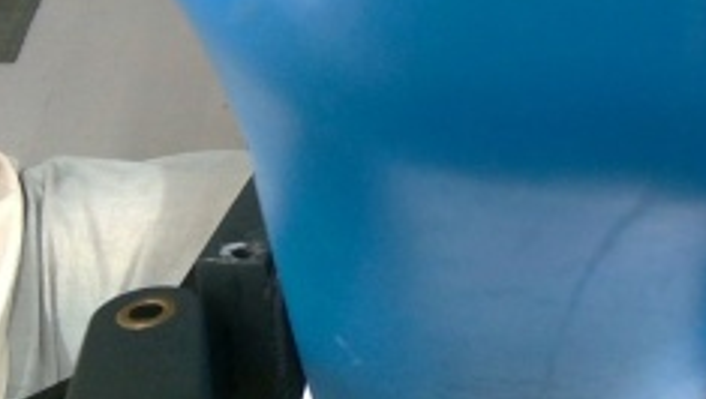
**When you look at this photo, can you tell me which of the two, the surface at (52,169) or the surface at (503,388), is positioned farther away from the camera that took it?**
the surface at (52,169)

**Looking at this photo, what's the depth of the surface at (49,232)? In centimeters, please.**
49 cm

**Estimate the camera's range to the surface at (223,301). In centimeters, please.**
8 cm

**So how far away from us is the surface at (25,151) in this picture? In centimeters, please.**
118 cm

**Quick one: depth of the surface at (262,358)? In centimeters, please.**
8 cm

